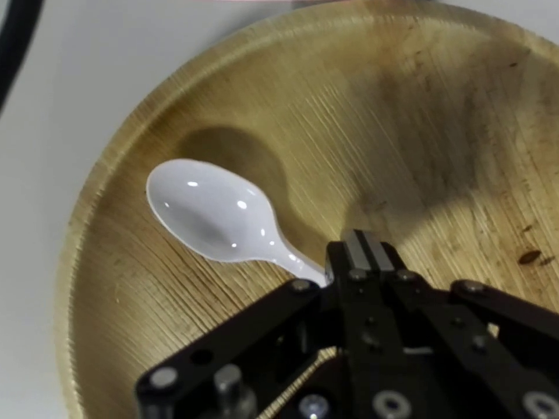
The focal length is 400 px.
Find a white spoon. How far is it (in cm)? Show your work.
Pixel: (213, 212)
Opposite edges: (222, 262), (259, 188)
Apparent span = √((259 − 222)² + (262 − 188)²) = 83 px
Actual span ≈ 3.7 cm
Distance = focal length × actual span ÷ apparent span = 400 × 3.7 ÷ 83 = 17.8 cm
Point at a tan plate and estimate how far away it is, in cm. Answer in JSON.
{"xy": [308, 123], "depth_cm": 17.3}
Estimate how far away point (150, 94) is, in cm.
15.6
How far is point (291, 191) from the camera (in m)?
0.18
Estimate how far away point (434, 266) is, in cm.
17.4
